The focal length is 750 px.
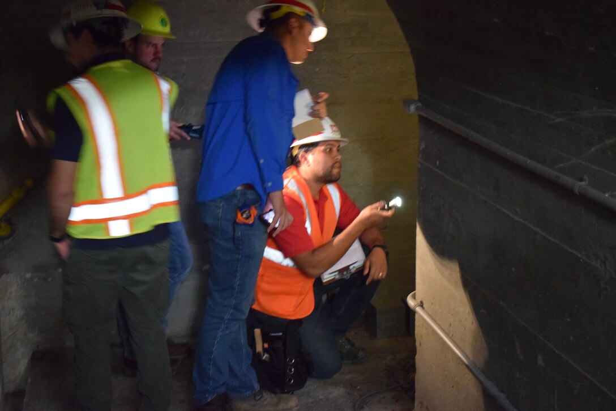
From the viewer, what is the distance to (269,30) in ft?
11.5

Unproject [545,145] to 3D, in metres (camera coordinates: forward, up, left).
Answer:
(2.21, 0.17, -0.70)

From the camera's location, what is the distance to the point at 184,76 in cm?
435

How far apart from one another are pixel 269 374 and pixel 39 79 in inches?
80.7

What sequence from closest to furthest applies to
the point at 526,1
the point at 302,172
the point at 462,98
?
the point at 526,1, the point at 462,98, the point at 302,172

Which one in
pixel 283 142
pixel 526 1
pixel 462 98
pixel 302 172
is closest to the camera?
pixel 526 1

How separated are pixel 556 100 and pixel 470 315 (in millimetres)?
1102

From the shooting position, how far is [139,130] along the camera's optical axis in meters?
2.89

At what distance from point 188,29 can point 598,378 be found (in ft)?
9.90

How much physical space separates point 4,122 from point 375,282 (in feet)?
7.45

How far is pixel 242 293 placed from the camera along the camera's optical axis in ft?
11.8

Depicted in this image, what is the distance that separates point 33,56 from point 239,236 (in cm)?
167

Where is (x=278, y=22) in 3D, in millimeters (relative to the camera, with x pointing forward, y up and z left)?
(3473, 842, 137)

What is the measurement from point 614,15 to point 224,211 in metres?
2.10

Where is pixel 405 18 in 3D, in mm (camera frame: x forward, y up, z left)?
(3049, 753, -393)

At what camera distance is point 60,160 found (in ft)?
8.91

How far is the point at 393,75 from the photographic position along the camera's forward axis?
456 centimetres

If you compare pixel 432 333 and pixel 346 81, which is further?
pixel 346 81

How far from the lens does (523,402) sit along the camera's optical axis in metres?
2.59

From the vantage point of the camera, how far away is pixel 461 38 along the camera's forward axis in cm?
258

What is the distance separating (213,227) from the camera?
350cm

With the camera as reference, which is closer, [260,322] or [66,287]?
[66,287]

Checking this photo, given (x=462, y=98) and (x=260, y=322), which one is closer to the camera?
(x=462, y=98)
